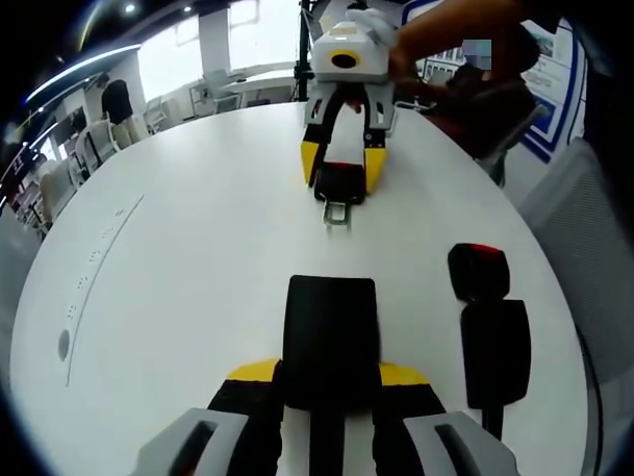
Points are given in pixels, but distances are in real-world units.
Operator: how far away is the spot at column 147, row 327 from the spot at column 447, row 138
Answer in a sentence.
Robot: The straight-line distance between the spot at column 447, row 138 and the spot at column 147, row 327 is 56.7 centimetres.
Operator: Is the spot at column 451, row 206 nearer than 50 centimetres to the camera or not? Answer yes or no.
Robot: yes
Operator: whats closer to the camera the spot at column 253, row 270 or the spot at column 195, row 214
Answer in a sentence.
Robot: Weighing the spot at column 253, row 270 against the spot at column 195, row 214 for camera distance, the nearer is the spot at column 253, row 270.
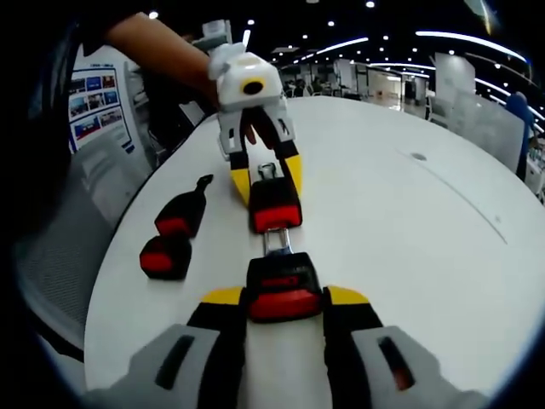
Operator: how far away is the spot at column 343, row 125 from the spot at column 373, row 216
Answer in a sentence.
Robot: The straight-line distance between the spot at column 373, row 216 and the spot at column 343, row 125 is 40.7 centimetres.
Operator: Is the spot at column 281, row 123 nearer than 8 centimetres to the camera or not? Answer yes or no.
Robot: no
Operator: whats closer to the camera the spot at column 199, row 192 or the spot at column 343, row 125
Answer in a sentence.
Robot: Weighing the spot at column 199, row 192 against the spot at column 343, row 125 for camera distance, the nearer is the spot at column 199, row 192.
